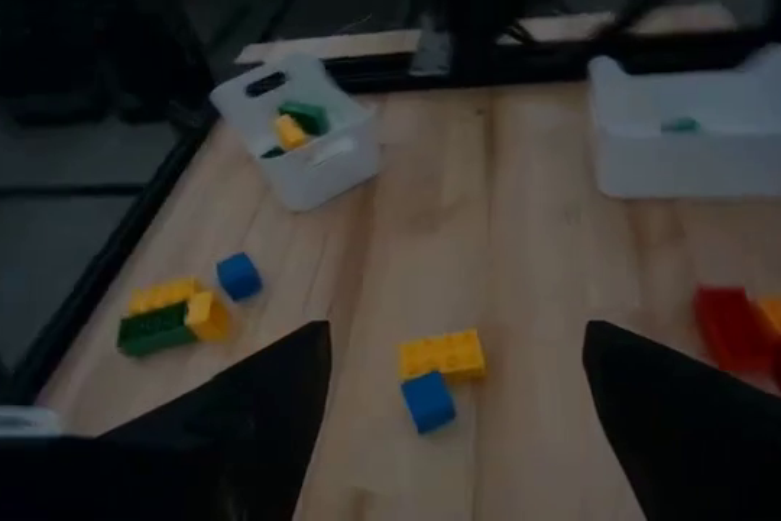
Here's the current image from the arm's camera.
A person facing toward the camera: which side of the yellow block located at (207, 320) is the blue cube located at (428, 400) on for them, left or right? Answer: left
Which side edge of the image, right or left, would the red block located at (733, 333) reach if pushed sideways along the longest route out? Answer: left
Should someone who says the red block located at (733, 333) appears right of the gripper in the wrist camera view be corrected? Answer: no
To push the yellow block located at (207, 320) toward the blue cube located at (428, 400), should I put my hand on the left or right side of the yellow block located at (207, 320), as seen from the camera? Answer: left
